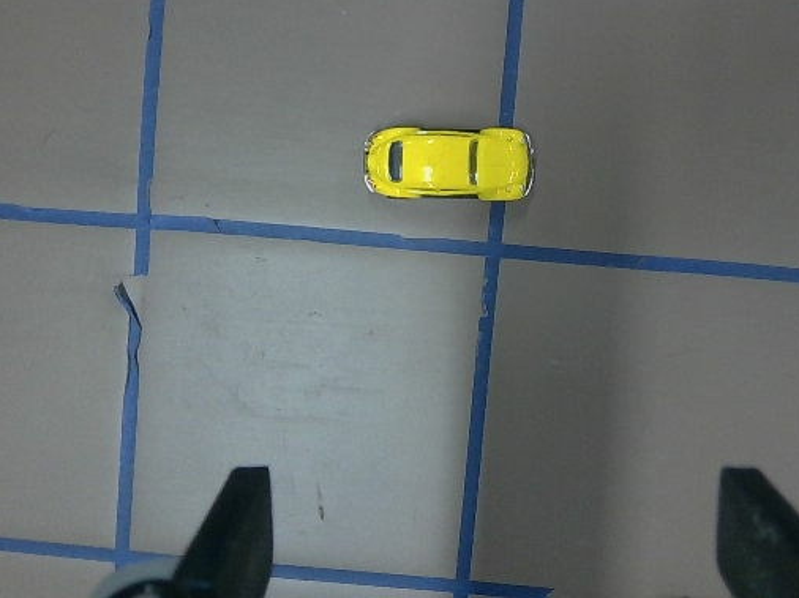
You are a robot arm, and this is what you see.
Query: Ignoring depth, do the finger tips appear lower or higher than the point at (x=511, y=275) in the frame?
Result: The finger tips are lower in the frame.
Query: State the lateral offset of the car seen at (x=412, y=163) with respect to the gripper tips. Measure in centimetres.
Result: Should be 2.5 centimetres left.
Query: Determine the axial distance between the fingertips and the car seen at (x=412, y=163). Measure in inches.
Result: Around 12.5 inches forward.
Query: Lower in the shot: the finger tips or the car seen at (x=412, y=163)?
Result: In the shot, the finger tips appear lower than the car seen at (x=412, y=163).
